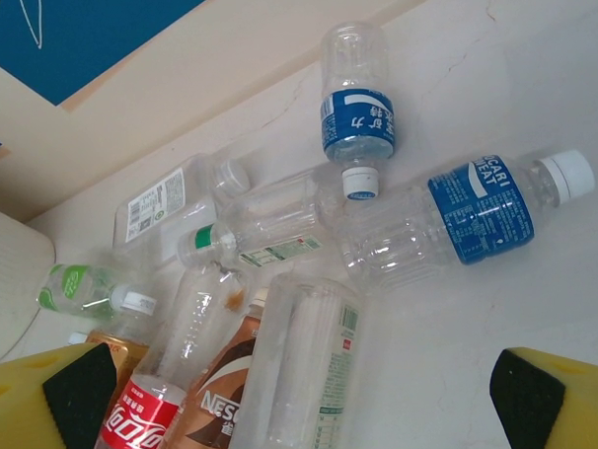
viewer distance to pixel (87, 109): 0.522 metres
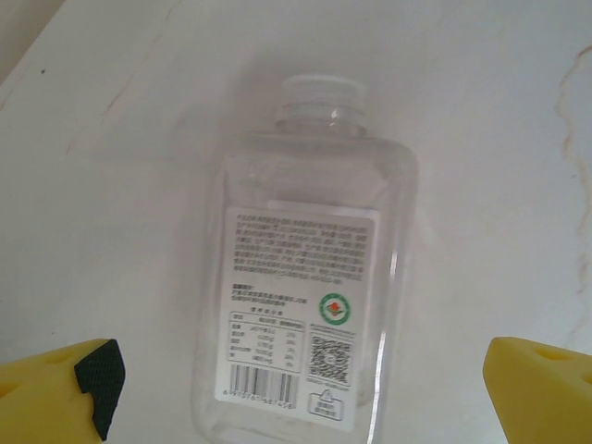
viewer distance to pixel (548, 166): 0.166 metres
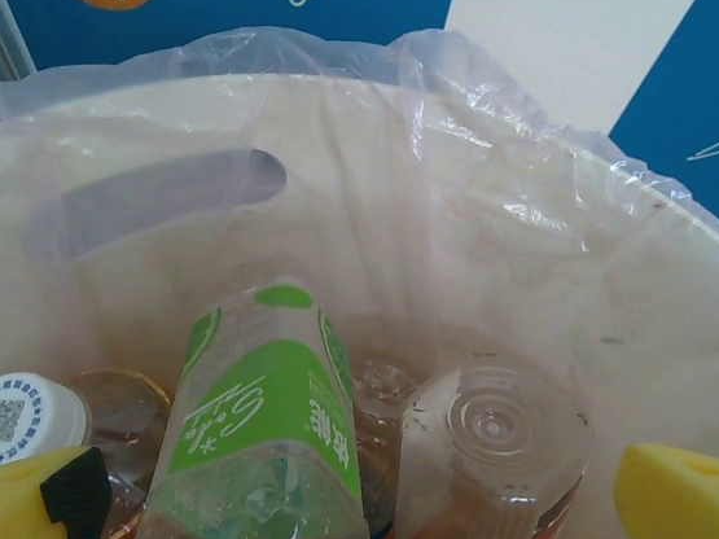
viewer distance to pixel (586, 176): 0.156 metres
